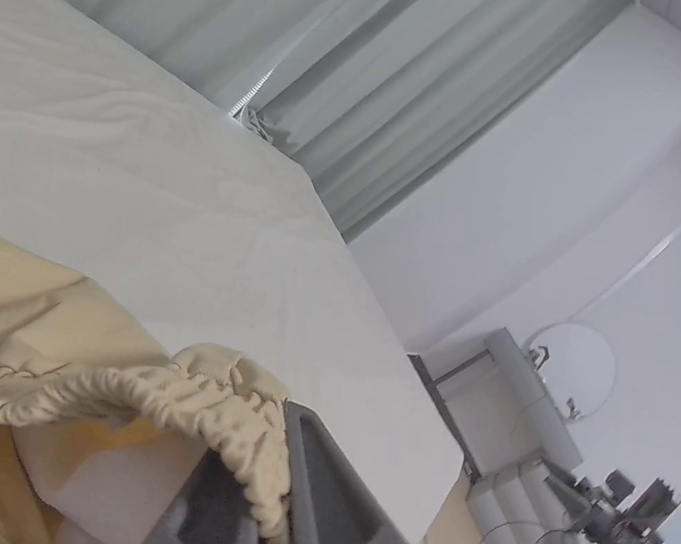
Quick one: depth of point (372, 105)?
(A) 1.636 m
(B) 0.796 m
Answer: A
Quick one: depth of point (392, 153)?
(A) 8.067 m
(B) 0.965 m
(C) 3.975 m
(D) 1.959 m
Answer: D
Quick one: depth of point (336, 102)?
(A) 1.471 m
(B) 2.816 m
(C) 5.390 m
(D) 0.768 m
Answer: A
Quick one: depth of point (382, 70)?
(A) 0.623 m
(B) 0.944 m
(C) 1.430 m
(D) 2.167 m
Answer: C
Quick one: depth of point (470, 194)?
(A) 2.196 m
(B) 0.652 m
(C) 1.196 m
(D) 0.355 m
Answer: A
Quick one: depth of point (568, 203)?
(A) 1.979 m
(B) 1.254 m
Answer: A
